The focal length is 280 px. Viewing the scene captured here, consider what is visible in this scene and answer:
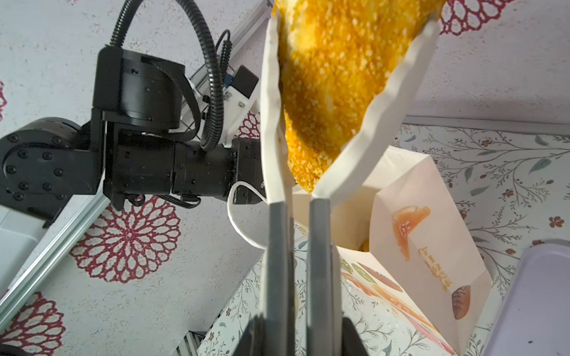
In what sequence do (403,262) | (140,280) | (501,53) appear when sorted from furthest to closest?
(140,280) → (501,53) → (403,262)

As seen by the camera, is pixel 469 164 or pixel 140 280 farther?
pixel 140 280

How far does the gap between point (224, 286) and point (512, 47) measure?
2.605 feet

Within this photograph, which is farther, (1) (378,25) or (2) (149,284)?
(2) (149,284)

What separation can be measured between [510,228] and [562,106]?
219 mm

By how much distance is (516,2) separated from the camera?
1.188ft

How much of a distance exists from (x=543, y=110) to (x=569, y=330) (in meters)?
0.34

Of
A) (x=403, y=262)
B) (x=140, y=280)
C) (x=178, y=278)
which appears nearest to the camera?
(x=403, y=262)

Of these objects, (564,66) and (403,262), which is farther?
(564,66)

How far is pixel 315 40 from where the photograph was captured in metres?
0.10

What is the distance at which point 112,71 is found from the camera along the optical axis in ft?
0.79

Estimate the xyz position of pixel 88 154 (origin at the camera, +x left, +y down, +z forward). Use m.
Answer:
(0.161, -0.019, 0.238)

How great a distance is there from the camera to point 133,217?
62.7cm

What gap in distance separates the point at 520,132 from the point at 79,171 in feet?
2.06

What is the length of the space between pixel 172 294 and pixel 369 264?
24.06 inches

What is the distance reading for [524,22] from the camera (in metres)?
0.37

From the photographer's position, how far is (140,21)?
556 mm

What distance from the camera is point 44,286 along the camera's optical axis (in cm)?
57.1

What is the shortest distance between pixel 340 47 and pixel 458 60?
513 millimetres

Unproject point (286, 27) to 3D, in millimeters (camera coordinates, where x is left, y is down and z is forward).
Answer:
(-1, -56, 110)

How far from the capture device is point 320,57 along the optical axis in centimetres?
10.4

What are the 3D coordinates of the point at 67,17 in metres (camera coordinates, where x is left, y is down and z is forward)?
(0.377, -0.264, 0.503)

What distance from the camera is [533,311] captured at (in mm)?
322
